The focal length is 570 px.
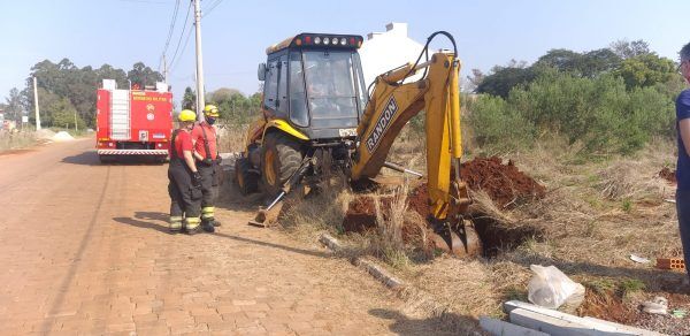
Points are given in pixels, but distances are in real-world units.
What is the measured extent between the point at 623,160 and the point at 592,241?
6915 millimetres

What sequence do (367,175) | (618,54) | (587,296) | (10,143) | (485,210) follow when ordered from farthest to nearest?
(618,54)
(10,143)
(367,175)
(485,210)
(587,296)

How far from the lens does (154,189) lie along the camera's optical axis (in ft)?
43.0

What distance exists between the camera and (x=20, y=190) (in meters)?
12.6

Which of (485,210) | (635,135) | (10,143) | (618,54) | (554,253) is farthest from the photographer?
(618,54)

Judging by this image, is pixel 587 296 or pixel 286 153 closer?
pixel 587 296

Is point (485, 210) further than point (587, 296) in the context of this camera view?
Yes

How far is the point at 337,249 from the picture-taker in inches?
268

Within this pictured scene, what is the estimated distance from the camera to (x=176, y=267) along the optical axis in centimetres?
626

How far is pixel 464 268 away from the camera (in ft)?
17.6

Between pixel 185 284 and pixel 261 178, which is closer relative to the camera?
pixel 185 284

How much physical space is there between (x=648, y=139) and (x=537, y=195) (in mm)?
9106

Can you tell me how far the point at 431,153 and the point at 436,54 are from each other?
1009mm

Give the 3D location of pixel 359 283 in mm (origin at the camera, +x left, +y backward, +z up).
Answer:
(-143, -5633, -1151)

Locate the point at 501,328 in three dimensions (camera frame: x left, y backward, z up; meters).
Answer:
(-1.14, -4.09, -1.16)

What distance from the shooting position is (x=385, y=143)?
7.18 metres

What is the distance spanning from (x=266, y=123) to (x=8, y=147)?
85.3 ft

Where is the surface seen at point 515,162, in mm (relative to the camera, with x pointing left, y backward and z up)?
(-3530, -11688, 107)

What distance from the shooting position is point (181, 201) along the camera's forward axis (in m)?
8.12

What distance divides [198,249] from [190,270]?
1047 mm

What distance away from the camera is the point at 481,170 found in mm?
7609

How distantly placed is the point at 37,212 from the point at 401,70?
270 inches

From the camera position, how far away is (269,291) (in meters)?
5.42
